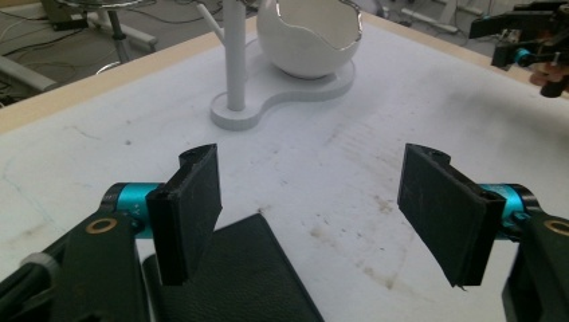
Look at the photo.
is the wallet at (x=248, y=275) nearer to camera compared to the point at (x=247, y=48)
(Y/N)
Y
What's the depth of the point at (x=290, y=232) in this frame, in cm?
25 centimetres
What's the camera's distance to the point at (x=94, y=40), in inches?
66 inches
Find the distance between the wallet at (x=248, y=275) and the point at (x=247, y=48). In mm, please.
346 millimetres
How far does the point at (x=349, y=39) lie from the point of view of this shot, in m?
0.39 metres
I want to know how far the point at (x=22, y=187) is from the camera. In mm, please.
249 millimetres
